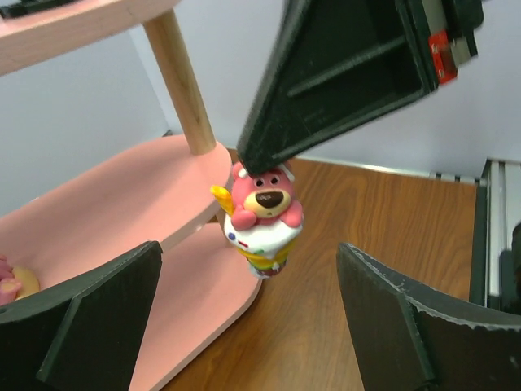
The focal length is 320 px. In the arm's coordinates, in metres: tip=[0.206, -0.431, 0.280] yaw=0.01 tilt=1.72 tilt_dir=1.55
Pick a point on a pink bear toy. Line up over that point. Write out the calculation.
Pink bear toy: at (262, 218)
Going straight down, the gripper lands at: (249, 253)
Gap right in the image ≈ 0.008 m
Gap up in the image ≈ 0.012 m
Image right, in the arm's axes = (cos(yaw), sin(yaw)) = (cos(0.01), sin(0.01)) = (1.000, 0.010)
Image up, in the arm's axes = (-sin(yaw), cos(yaw)) = (-0.010, 1.000)
Move = gap right · image right + gap up · image up = 0.008 · (1.000, 0.010) + 0.012 · (-0.010, 1.000) = (0.008, 0.012) m
New position = tip + move = (0.206, -0.431) + (0.008, 0.012) = (0.214, -0.419) m
Distance to move = √(0.008² + 0.012²) = 0.014 m
Lined up already (within 0.02 m)? 0.014 < 0.02, so yes
